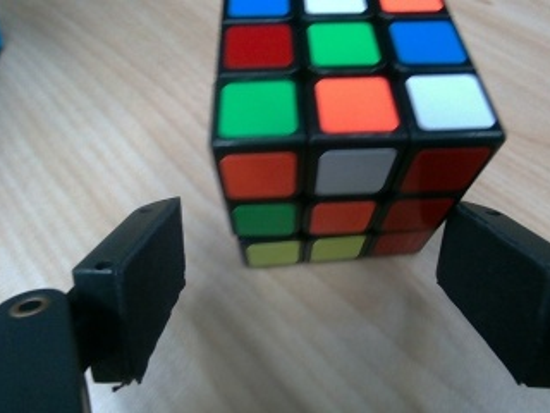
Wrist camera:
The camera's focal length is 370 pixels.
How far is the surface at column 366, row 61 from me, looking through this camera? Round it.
About 7 cm.
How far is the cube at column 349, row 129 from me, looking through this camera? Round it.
About 7 cm.
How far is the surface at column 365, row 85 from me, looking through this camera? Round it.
About 7 cm.
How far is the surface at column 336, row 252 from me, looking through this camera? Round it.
About 11 cm.
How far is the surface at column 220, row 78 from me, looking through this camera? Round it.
About 7 cm.
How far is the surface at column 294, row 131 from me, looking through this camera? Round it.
About 7 cm.
